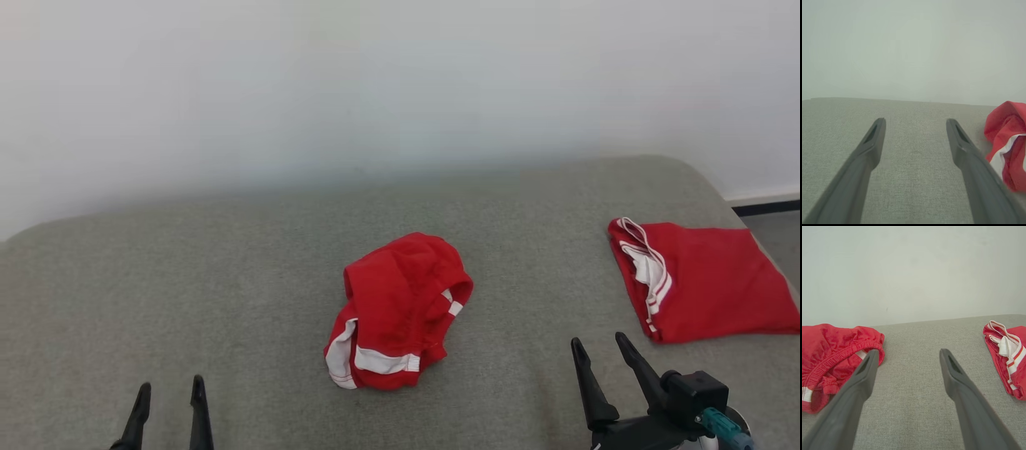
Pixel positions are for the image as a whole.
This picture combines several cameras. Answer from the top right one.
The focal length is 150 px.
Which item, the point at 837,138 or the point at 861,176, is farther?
the point at 837,138

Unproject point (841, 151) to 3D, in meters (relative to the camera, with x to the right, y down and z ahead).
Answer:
(-0.127, 0.069, 0.258)

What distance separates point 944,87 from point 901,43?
0.825 feet

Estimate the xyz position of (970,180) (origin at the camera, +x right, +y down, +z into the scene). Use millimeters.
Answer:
(28, 34, 72)

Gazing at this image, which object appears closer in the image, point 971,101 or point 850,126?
point 850,126

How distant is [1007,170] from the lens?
0.738 ft

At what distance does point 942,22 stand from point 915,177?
54.7cm

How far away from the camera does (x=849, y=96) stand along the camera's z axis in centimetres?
66.2

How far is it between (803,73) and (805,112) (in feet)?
1.08

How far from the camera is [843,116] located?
362mm

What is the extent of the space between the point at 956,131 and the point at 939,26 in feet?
1.88

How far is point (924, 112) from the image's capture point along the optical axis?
404 mm

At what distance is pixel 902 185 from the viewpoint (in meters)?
0.21

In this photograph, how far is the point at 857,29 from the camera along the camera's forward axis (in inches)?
21.72

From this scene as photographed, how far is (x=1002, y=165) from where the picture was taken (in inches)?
8.75

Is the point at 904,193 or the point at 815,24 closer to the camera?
the point at 904,193

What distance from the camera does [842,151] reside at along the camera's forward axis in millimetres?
258
